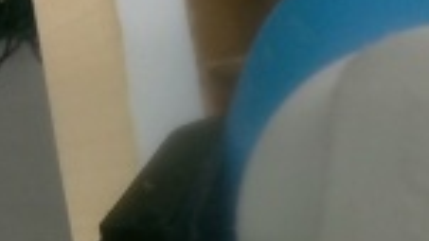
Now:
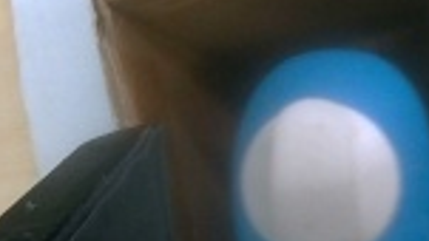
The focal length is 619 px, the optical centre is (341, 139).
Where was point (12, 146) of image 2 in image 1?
[121, 143]
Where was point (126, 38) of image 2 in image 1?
[213, 86]
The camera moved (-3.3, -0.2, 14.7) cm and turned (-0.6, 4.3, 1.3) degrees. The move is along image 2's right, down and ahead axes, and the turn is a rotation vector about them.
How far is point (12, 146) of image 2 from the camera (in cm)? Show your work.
Match in image 1: (121, 143)
Lens distortion: small
With the camera's turn undone = (121, 143) rotated by (0.6, -4.3, -1.3) degrees = (67, 142)
Shift in x = 67 - 12 = 55 px
Pixels from centre = 67 - 341 = -274 px
Depth = (focal length * move right - pixels from centre * move ahead) / shift = (619 * (-3.3) - (-274) * 14.7) / 55 = (-2042.7 - (-4027.8)) / 55 = 1985.1 / 55 = 36.1 cm
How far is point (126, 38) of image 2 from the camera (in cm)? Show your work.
Match in image 1: (213, 86)
Lens distortion: small
With the camera's turn undone = (213, 86) rotated by (0.6, -4.3, -1.3) degrees = (162, 82)
Shift in y = 82 - 38 = 44 px
Pixels from centre = 82 - 139 = -57 px
Depth = (focal length * move down - pixels from centre * move ahead) / shift = (619 * (-0.2) - (-57) * 14.7) / 44 = (-123.8 - (-837.9)) / 44 = 714.1 / 44 = 16.2 cm
